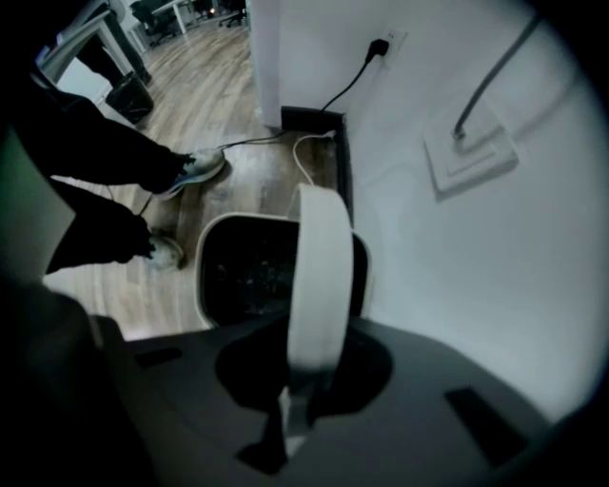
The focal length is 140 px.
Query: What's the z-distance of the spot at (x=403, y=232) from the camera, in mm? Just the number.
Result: 180
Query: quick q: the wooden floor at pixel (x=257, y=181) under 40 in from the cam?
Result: Yes.
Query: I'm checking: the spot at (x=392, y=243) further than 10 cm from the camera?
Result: Yes.
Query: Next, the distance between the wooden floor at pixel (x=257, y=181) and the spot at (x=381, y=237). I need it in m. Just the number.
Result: 0.384
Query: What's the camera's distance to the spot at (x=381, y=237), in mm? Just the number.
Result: 237
